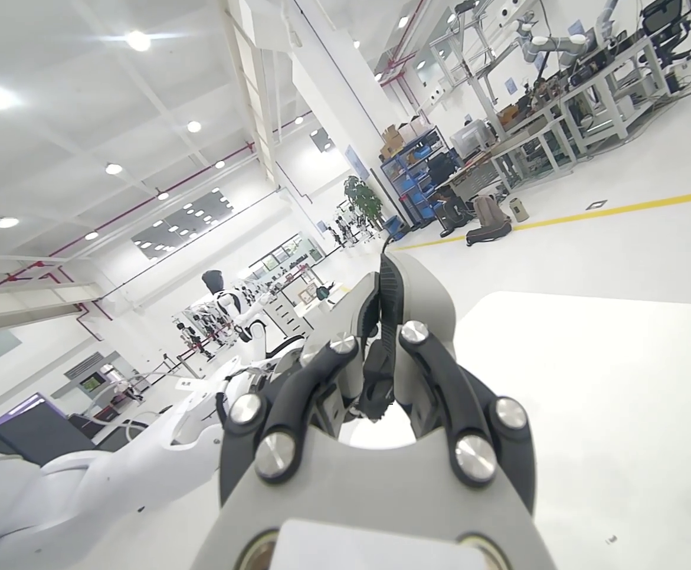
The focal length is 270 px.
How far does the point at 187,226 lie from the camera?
21.589ft

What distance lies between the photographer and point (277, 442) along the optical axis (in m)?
0.064

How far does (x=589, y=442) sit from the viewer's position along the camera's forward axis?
332mm

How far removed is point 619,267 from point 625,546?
5.493ft

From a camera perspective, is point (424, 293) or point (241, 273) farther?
point (241, 273)

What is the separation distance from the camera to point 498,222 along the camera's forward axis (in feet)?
8.669

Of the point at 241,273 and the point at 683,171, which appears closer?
the point at 683,171

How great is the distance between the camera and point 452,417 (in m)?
0.065

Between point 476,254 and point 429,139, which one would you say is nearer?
point 476,254

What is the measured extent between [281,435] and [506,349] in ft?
2.052

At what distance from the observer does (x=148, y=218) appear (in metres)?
6.430

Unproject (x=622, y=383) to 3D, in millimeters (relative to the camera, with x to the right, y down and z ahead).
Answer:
(416, 148, 353)

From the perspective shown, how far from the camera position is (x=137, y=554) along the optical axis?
7.357 feet

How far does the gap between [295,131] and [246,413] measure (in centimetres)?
723.3

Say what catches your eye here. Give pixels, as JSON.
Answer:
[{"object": "black tie", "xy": [378, 385]}]

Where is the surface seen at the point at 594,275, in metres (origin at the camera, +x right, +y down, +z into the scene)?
(1.464, -0.054, 1.362)

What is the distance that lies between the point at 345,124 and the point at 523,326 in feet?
14.031

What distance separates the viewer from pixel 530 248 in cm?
199.5
